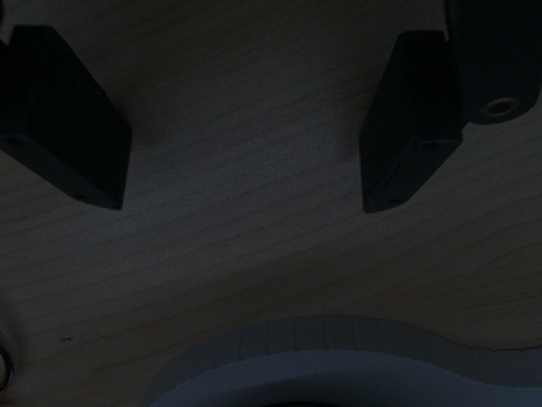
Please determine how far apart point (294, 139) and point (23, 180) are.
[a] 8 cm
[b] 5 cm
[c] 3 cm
[a] 8 cm
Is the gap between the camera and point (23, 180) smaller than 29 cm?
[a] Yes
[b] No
[a] Yes
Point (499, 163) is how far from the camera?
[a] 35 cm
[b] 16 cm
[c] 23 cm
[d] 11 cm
[d] 11 cm
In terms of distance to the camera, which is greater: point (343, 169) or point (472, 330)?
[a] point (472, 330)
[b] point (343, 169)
[a] point (472, 330)
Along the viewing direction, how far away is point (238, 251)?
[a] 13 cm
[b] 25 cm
[a] 13 cm
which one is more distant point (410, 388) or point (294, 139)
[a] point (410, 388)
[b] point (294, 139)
[a] point (410, 388)
